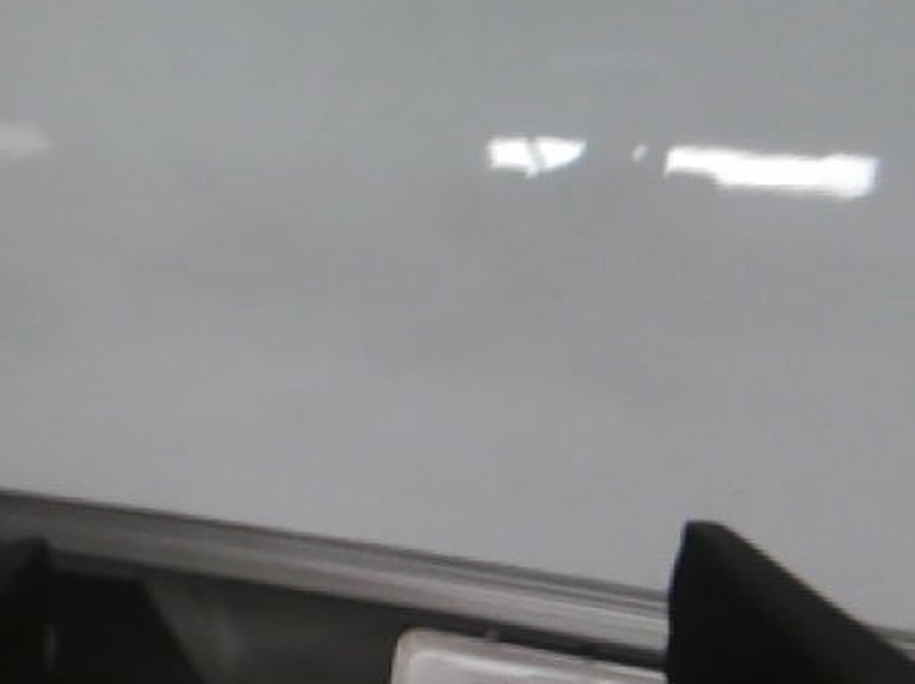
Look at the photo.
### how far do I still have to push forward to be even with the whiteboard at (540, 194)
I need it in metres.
0.184

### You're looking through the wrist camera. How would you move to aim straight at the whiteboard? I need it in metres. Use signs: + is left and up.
-0.048, +0.001

